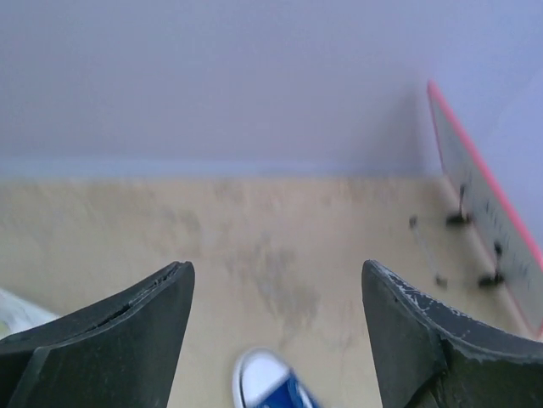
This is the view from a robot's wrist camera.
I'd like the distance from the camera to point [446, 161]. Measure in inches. 28.1 in
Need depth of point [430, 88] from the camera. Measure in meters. 0.644 m
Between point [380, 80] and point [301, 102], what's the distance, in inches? 5.7 in
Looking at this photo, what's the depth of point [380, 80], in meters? 0.630 m
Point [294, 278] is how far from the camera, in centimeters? 60.5 cm
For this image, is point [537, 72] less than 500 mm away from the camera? no
